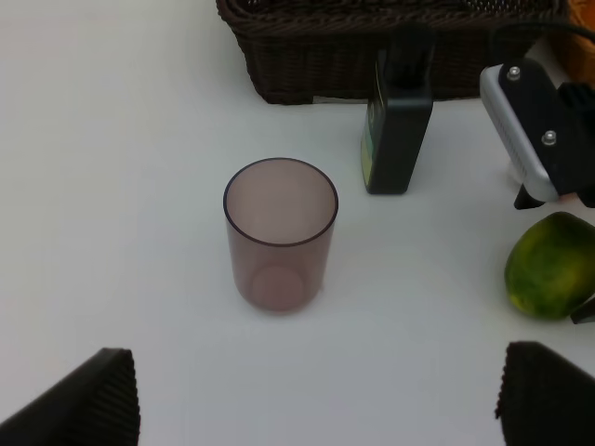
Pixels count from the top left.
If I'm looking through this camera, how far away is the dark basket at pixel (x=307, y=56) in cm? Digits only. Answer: 53.4
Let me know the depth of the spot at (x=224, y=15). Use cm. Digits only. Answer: 49.9
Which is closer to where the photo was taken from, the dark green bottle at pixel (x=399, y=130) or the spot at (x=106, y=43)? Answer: dark green bottle at pixel (x=399, y=130)
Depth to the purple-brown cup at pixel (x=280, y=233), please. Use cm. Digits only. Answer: 41.5
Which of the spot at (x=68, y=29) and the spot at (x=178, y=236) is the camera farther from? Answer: spot at (x=68, y=29)
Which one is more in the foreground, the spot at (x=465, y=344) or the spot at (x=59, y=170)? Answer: spot at (x=465, y=344)
